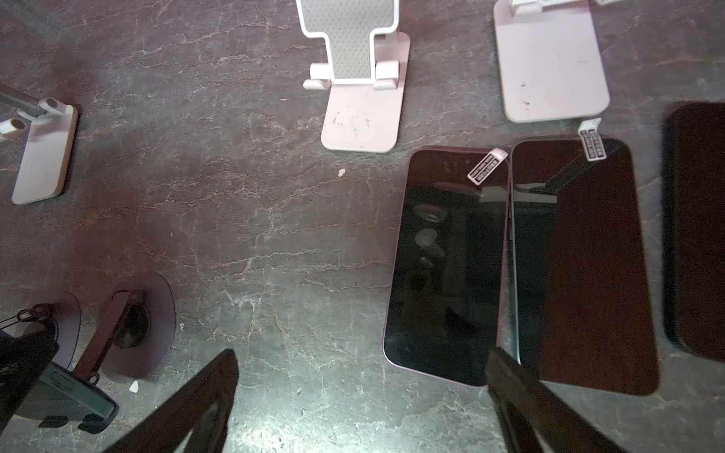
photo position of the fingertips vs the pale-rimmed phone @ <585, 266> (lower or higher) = Lower
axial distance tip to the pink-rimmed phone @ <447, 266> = 3.2 inches
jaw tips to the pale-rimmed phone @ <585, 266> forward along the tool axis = 2.7 inches
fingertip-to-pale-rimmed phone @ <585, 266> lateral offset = Right by 5.5 inches
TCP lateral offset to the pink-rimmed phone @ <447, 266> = Right by 2.4 inches
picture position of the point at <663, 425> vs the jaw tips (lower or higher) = Lower
